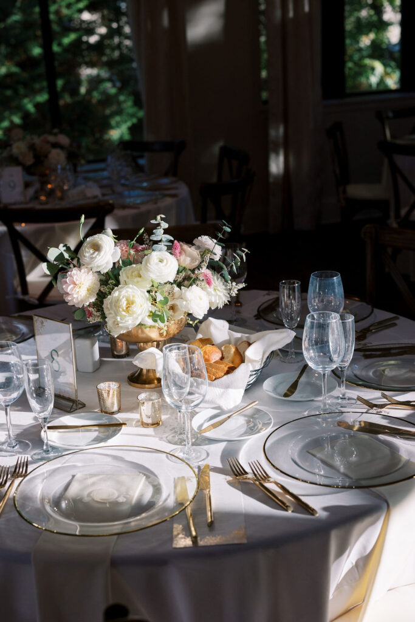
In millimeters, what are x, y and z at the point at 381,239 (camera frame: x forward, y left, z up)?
(2248, -579, 238)

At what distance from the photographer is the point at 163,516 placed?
3.31ft

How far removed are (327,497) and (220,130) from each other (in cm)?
539

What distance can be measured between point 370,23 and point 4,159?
4.20 m

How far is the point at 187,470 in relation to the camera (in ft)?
3.67

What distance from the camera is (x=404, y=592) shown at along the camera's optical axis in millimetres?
1223

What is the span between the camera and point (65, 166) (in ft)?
11.5

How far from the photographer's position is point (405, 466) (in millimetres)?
1119

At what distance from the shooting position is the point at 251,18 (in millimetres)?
5863

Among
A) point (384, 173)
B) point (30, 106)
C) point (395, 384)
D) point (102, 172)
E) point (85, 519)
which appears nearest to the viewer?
point (85, 519)

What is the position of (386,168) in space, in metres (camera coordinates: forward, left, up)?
(5.03, -1.33, 1.06)

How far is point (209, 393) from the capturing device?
51.0 inches

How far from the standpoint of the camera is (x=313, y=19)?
5641 mm

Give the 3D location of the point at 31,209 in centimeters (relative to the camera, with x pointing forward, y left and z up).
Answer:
(268, 70, 40)

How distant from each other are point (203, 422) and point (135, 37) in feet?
16.5

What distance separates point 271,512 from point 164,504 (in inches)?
6.5

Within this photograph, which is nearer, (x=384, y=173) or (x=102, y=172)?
(x=102, y=172)

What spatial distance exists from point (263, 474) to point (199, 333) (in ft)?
1.67

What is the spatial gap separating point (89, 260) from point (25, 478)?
18.3 inches

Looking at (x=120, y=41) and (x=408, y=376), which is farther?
(x=120, y=41)

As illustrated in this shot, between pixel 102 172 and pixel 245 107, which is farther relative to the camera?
pixel 245 107

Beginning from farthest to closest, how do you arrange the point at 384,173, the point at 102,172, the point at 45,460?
the point at 384,173 > the point at 102,172 > the point at 45,460

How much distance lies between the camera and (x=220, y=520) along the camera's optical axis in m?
1.00
